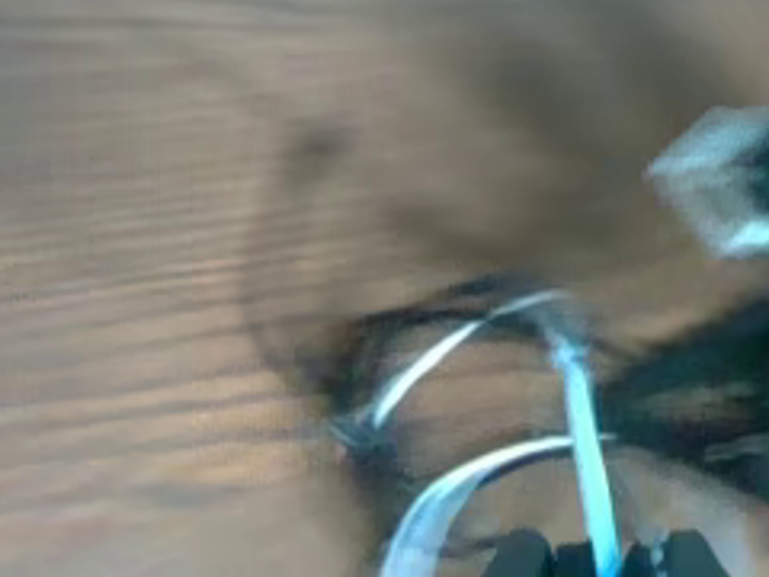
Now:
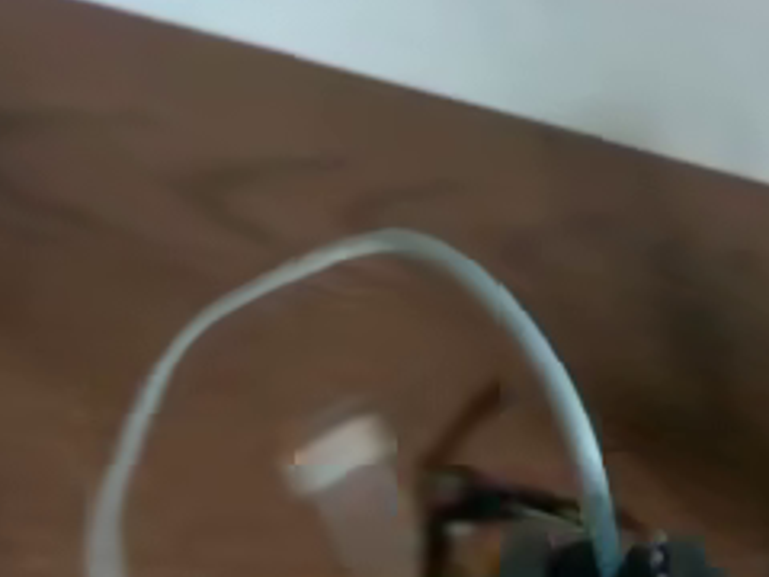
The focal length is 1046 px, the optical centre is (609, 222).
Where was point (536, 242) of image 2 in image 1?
out of view
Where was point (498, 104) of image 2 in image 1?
out of view
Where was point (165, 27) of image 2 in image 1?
out of view
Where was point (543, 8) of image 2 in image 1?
out of view
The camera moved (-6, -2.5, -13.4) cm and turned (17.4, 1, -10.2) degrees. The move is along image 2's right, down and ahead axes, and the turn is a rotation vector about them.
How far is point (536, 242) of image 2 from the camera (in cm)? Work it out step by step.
Same point in image 1: out of view, so can't triangulate
Depth by eye ≈ 68.6 cm
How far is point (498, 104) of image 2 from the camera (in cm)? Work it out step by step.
Same point in image 1: out of view, so can't triangulate
Depth by eye ≈ 71.3 cm
